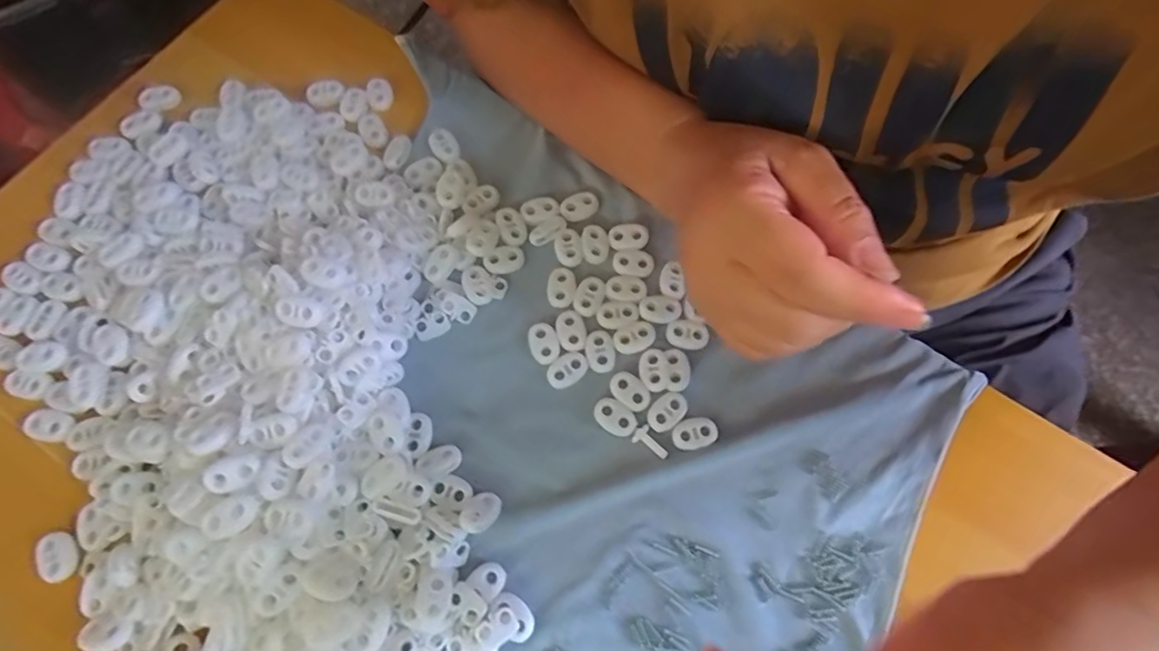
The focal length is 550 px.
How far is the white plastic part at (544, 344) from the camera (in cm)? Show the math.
Opposite edges: (544, 322), (544, 365)
Real size ≈ 2.2 cm
Size in the image = 365 - 322 = 43 px
Distance from the camera = focal length * real size / size in the image = 550 * 2.2 / 43 = 28.1 cm
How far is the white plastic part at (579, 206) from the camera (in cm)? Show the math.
Opposite edges: (560, 206), (598, 206)
Real size ≈ 2.2 cm
Size in the image = 598 - 560 = 38 px
Distance from the camera = focal length * real size / size in the image = 550 * 2.2 / 38 = 31.8 cm
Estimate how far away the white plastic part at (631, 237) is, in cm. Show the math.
Opposite edges: (608, 237), (649, 235)
Real size ≈ 2.3 cm
Size in the image = sqrt((649 - 608)^2 + (237 - 235)^2) = 41 px
Distance from the camera = focal length * real size / size in the image = 550 * 2.3 / 41 = 30.9 cm
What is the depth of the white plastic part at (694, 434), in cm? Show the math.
Opposite edges: (671, 434), (718, 434)
Real size ≈ 2.3 cm
Size in the image = 718 - 671 = 47 px
Distance from the camera = focal length * real size / size in the image = 550 * 2.3 / 47 = 26.9 cm
